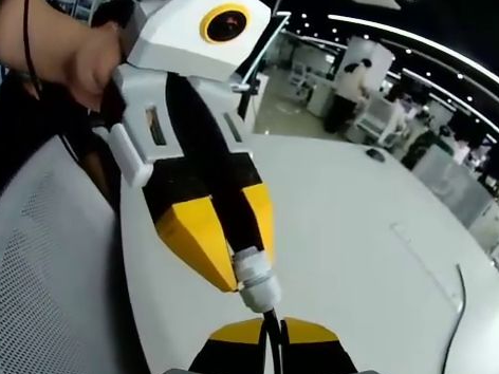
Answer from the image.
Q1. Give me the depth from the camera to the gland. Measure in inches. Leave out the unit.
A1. 4.0

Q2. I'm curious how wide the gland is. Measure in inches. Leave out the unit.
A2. 0.7

